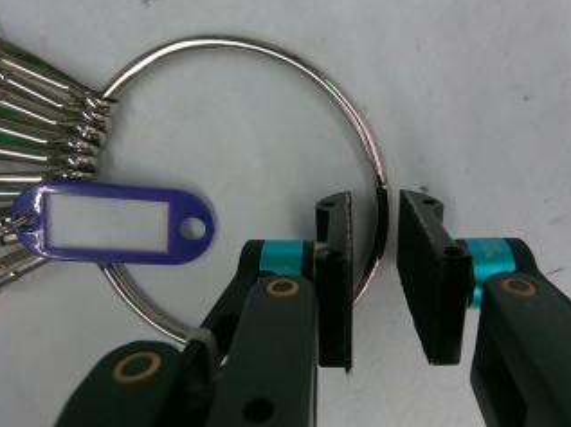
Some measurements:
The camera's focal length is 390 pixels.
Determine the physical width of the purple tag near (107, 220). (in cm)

Approximately 2.1cm.

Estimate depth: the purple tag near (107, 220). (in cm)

Approximately 10.3cm.

